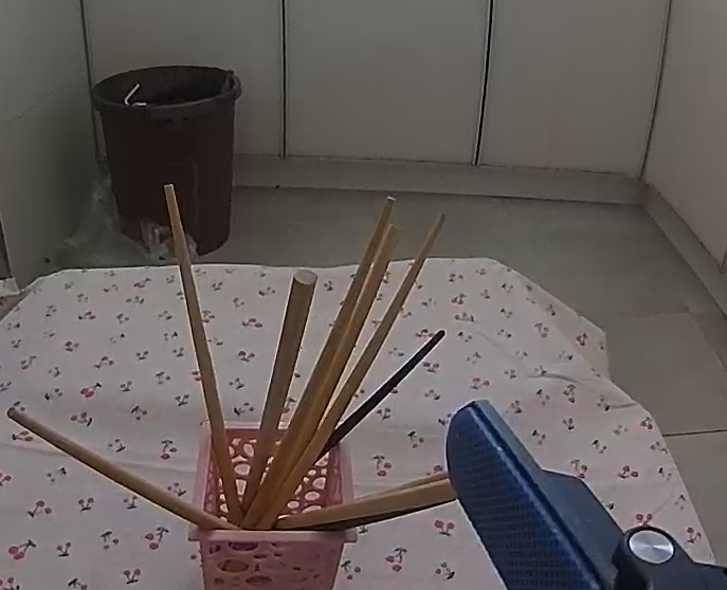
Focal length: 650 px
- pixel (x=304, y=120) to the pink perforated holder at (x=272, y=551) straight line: 109 cm
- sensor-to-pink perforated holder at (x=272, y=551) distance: 29 cm
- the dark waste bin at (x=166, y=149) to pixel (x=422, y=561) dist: 81 cm
